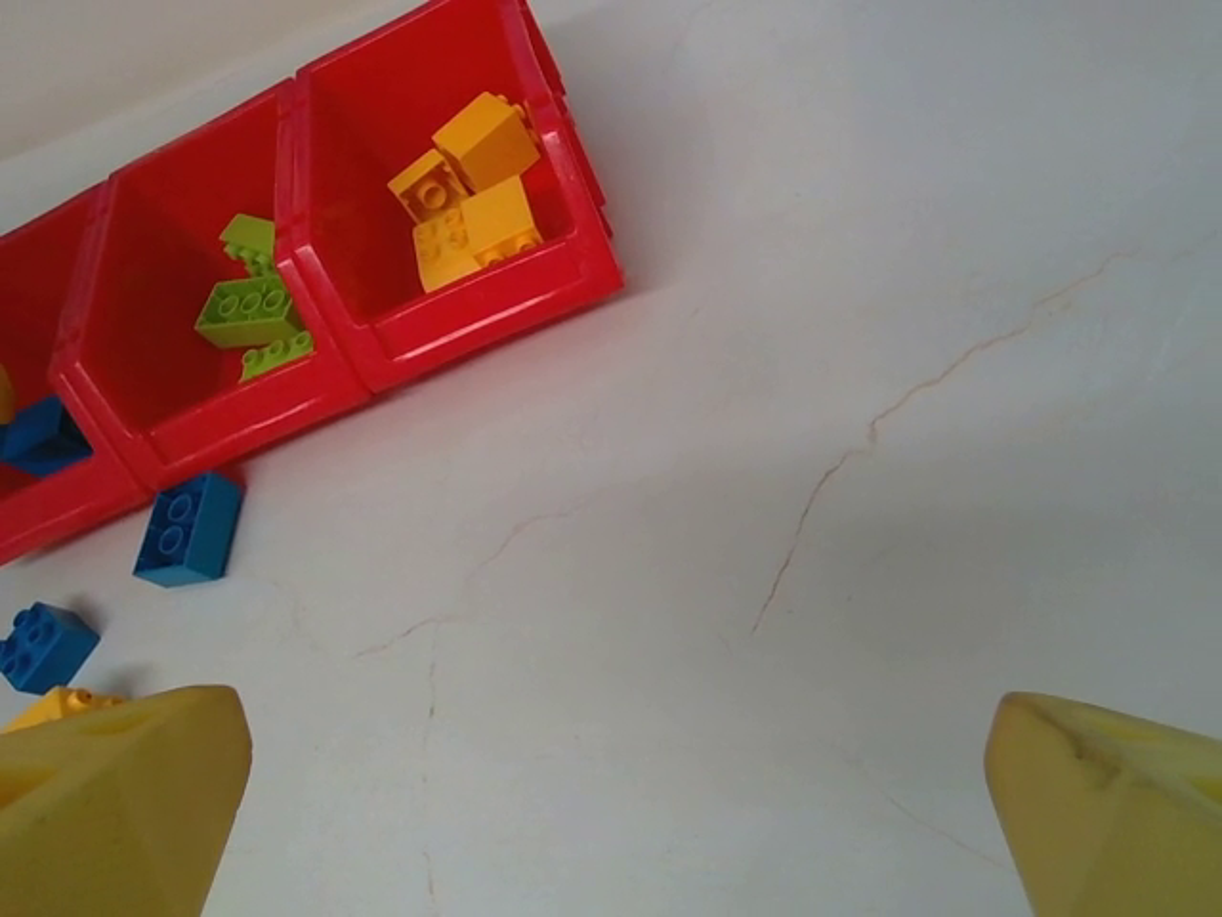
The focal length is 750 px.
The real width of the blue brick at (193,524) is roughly 40 mm.
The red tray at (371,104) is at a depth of 387 mm.
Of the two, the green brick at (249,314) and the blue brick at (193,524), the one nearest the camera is the blue brick.
